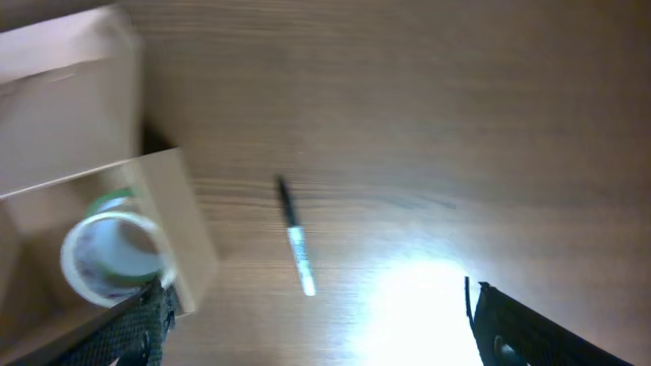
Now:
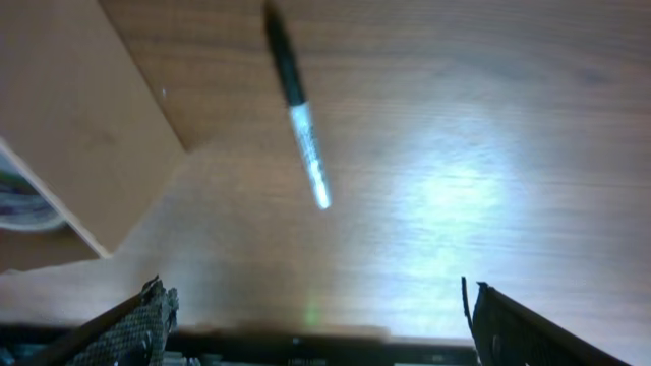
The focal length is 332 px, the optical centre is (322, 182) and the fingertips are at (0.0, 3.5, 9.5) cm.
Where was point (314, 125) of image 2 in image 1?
[301, 239]
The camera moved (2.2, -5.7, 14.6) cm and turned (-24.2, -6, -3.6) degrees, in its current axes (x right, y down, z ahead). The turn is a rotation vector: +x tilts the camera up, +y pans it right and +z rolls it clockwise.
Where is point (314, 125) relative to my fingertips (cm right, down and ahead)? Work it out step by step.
In image 1: (301, 239)
Lens distortion: small
Corrected for the turn = (301, 239) rotated by (24.2, 6, 3.6) degrees = (337, 96)
Disparity in y = 96 - 125 = -29 px
Pixels from centre = 96 - 182 = -86 px
Depth = (focal length * move down - pixels from centre * move ahead) / disparity = (332 * (-5.7) - (-86) * 14.6) / (-29) = (-1892.4 - (-1255.6)) / (-29) = -636.8 / (-29) = 22.0 cm
Right of the camera = (x - centre x) * depth / focal length = (314 - 322) * 22.0 / 332 = -0.5 cm
Down from the camera = (y - centre y) * depth / focal length = (125 - 182) * 22.0 / 332 = -3.8 cm
Offset = (right, down, depth) - fingertips = (-0.5, -3.8, 22.0) - (0.0, 3.5, 9.5) = (-0.5, -7.3, 12.5) cm
Would the fingertips close on that exact spot? no
